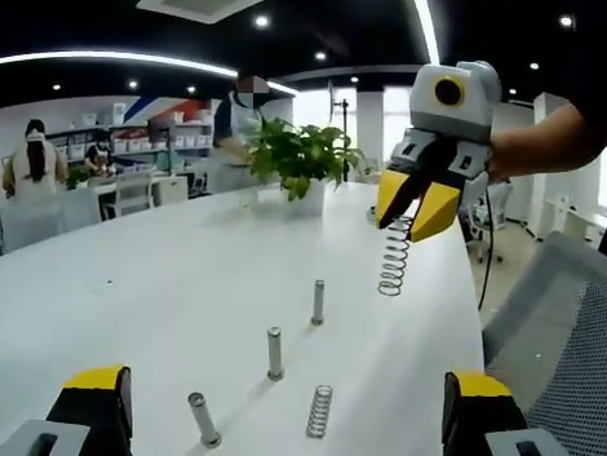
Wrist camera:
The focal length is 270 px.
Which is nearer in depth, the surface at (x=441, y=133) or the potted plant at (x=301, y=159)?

It's the surface at (x=441, y=133).

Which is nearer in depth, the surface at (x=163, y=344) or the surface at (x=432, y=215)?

It's the surface at (x=432, y=215).

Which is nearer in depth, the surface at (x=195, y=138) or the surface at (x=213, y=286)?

It's the surface at (x=213, y=286).

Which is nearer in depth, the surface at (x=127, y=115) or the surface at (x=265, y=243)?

It's the surface at (x=265, y=243).

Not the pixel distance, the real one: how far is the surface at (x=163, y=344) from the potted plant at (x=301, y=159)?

About 70.4 cm.

